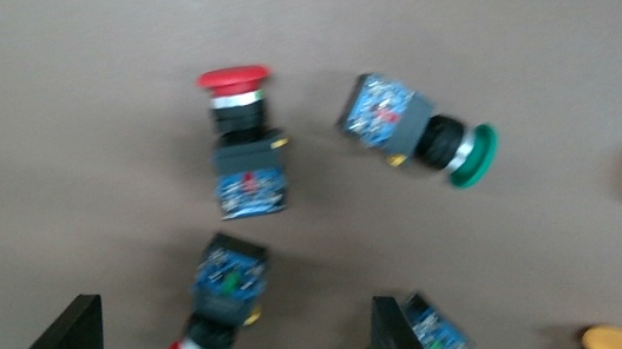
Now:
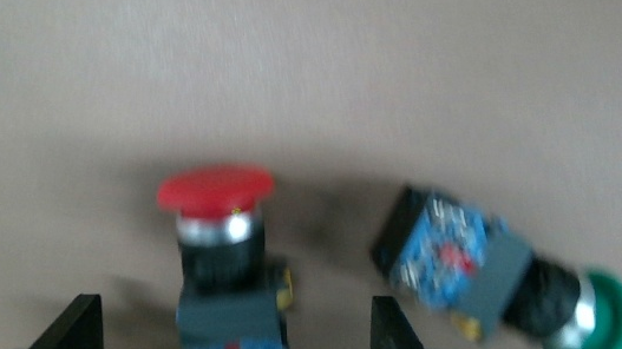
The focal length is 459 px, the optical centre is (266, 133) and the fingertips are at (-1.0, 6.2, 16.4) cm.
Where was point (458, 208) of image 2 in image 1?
[390, 84]
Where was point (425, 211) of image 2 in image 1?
[367, 86]
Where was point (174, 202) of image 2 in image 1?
[207, 84]
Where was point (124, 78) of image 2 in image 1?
[167, 11]
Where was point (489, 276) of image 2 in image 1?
[406, 125]
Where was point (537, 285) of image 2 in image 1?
[436, 129]
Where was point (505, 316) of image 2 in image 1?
[416, 149]
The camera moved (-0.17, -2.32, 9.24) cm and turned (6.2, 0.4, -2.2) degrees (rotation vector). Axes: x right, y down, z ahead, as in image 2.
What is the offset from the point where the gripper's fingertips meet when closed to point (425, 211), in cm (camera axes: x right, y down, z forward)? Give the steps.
In image 1: (367, 86)
Lens distortion: small
Without the rotation = (367, 86) rotated by (-6.2, -0.4, 2.2) degrees = (364, 140)
Shift in y = 140 − 211 = -71 px
Pixels from centre = 140 − 133 = 7 px
Depth = (focal length × move down − pixels from centre × move ahead) ÷ shift = (459 × (-2.32) − 7 × 9.24) ÷ (-71) = (-1064.88 − 64.68) ÷ (-71) = -1129.56 ÷ (-71) = 15.9 cm
Right of the camera = (x − centre x) × depth ÷ focal length = (425 − 266) × 15.9 ÷ 459 = 5.5 cm
Down from the camera = (y − centre y) × depth ÷ focal length = (211 − 133) × 15.9 ÷ 459 = 2.7 cm
From the fingertips = (right, down, depth) − fingertips = (5.5, 2.7, 15.9) − (-1.0, 6.2, 16.4) = (6.5, -3.5, -0.5) cm
Between the fingers? no
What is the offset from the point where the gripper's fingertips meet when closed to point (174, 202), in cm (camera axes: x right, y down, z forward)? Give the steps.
In image 1: (207, 84)
Lens distortion: small
Without the rotation = (207, 84) rotated by (-6.2, -0.4, 2.2) degrees = (205, 132)
Shift in y = 132 − 202 = -70 px
Pixels from centre = 132 − 133 = -1 px
Depth = (focal length × move down − pixels from centre × move ahead) ÷ shift = (459 × (-2.32) − (-1) × 9.24) ÷ (-70) = (-1064.88 − (-9.24)) ÷ (-70) = -1055.64 ÷ (-70) = 15.1 cm
Right of the camera = (x − centre x) × depth ÷ focal length = (174 − 266) × 15.1 ÷ 459 = -3.0 cm
Down from the camera = (y − centre y) × depth ÷ focal length = (202 − 133) × 15.1 ÷ 459 = 2.3 cm
From the fingertips = (right, down, depth) − fingertips = (-3.0, 2.3, 15.1) − (-1.0, 6.2, 16.4) = (-2.0, -3.9, -1.3) cm
Between the fingers? no
